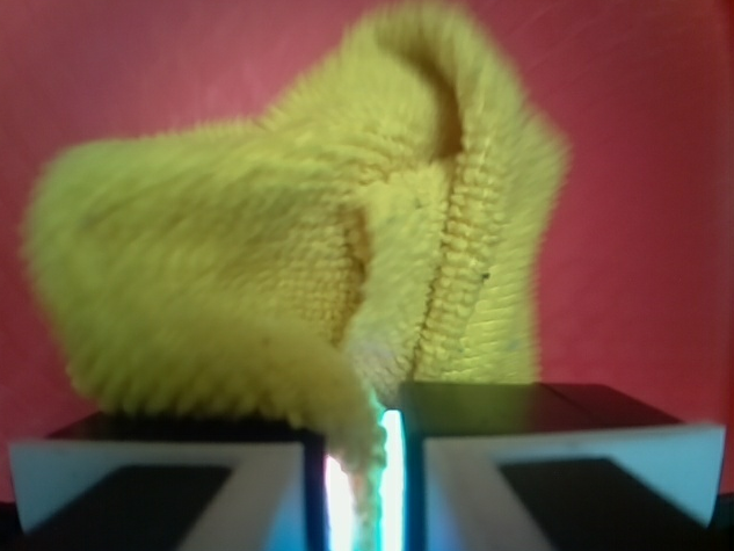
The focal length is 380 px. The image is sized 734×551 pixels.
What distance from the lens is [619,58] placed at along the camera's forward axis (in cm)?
9.3

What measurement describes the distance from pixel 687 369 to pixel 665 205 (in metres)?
0.045

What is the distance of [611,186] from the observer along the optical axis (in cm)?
9.4

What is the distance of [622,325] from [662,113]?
5.7 centimetres

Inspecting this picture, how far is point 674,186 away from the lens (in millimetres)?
98

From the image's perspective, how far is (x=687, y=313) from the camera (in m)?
0.099

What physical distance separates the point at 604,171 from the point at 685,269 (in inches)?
1.43

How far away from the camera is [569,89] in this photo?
9.0 centimetres

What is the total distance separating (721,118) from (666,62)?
0.024 m

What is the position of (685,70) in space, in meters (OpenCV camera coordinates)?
(0.089, -0.057, 0.098)

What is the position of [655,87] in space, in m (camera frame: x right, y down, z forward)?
(0.077, -0.050, 0.096)

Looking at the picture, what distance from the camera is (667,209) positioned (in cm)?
9.8

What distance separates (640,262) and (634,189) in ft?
0.061

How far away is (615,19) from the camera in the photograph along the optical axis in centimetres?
9.3

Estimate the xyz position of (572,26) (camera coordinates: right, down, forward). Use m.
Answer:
(0.050, -0.061, 0.089)

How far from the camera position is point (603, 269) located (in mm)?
94

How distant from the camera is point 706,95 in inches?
3.91
